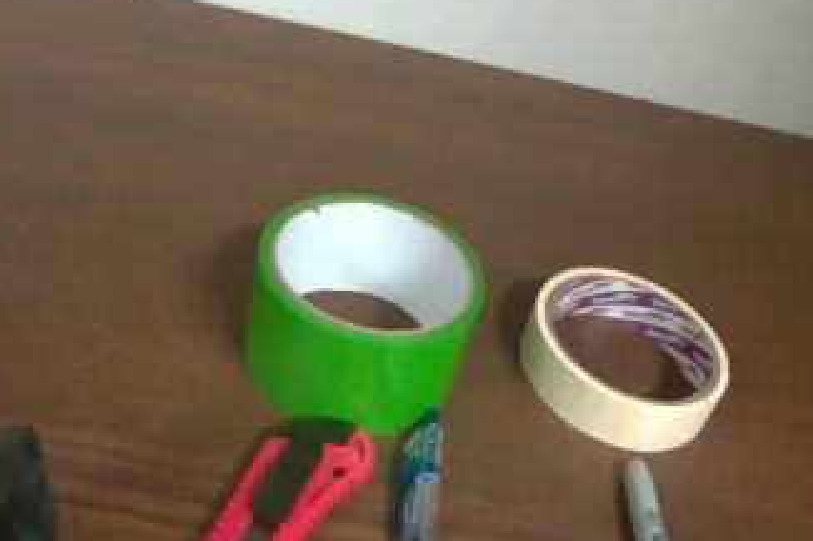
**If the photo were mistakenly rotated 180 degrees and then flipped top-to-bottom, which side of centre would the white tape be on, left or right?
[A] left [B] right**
[A]

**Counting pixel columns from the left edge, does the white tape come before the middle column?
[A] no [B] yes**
[A]

